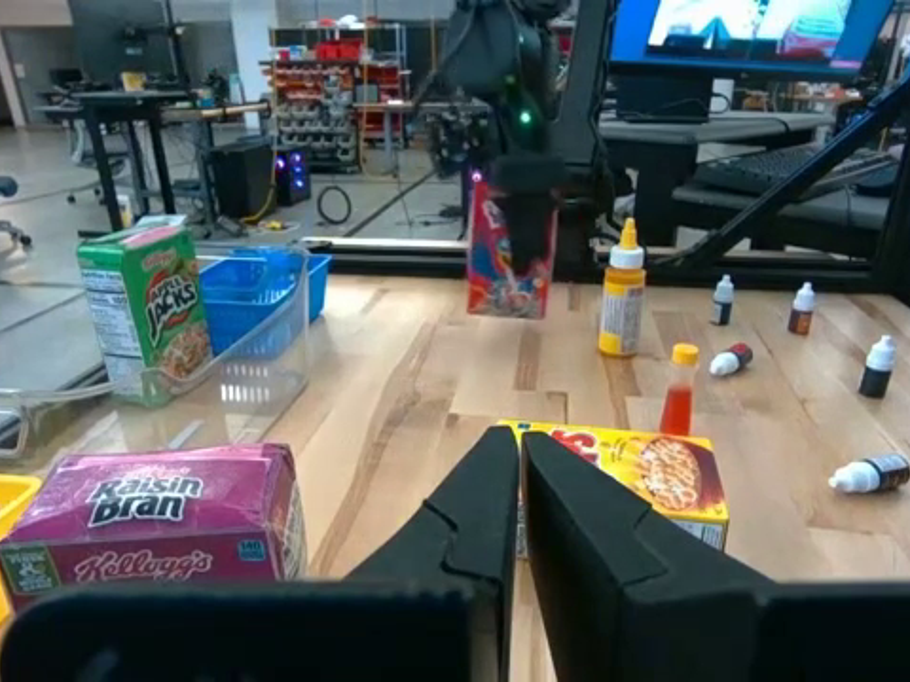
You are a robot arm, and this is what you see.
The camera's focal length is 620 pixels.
The pink Raisin Bran mini box at column 177, row 518: lateral and vertical shift needed to align the TCP in cm?
left by 9 / down by 5
how much to nudge the hand left or right for the green box at column 139, row 266
Measure in cm.
left by 25
if the hand moves 9 cm straight ahead, does it still fall short of the pink Raisin Bran mini box at column 177, row 518
Answer yes or no.
no
